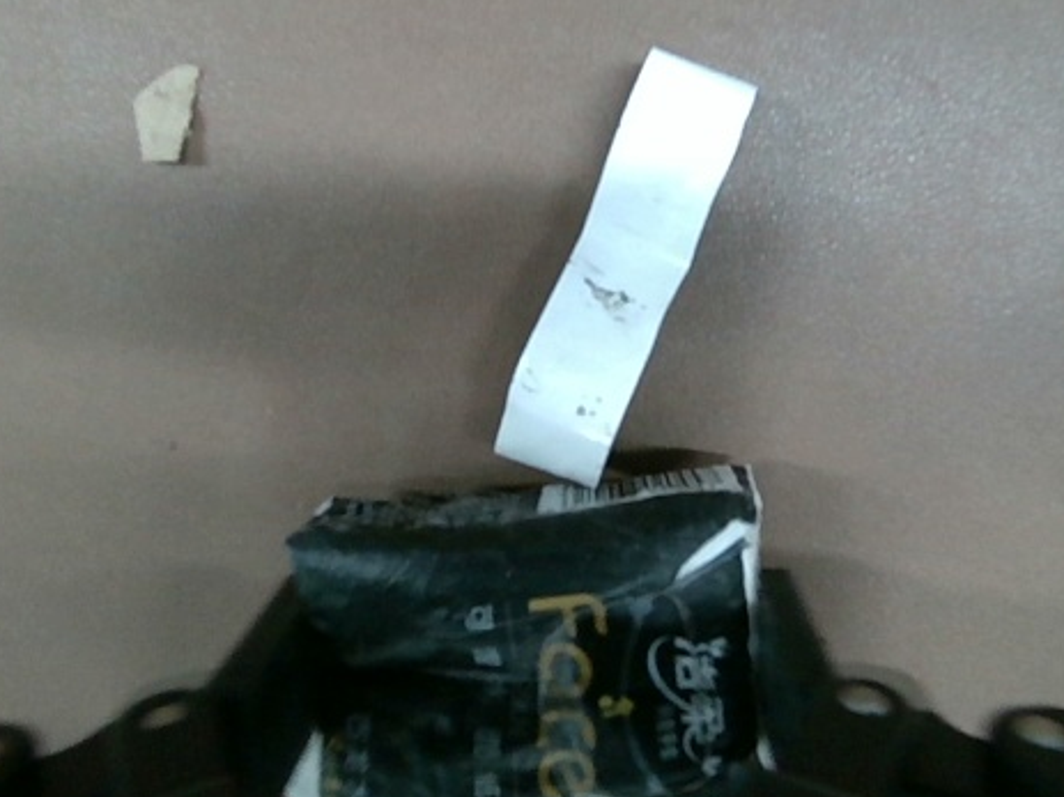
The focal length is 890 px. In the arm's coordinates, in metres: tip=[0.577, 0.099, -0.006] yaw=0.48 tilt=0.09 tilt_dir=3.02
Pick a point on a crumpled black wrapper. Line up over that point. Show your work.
Crumpled black wrapper: pixel (550, 644)
Spot straight below the gripper: (540, 602)
Gap right in the picture ≈ 0.006 m
Gap up in the picture ≈ 0.007 m, ignoring height (the point only appears below the landing spot because of the viewpoint)
Picture right, in the arm's axes = (cos(yaw), sin(yaw)) = (cos(0.48), sin(0.48)) = (0.887, 0.462)
Picture up, in the arm's axes = (-sin(yaw), cos(yaw)) = (-0.462, 0.887)
Move = gap right × picture right + gap up × picture up = 0.006 × (0.887, 0.462) + 0.007 × (-0.462, 0.887) = (0.002, 0.009) m
Target = tip + move = (0.577, 0.099) + (0.002, 0.009) = (0.579, 0.108) m
Length of the move = √(0.002² + 0.009²) = 0.009 m
Lined up already (within 0.02 m)? 0.009 < 0.02, so yes
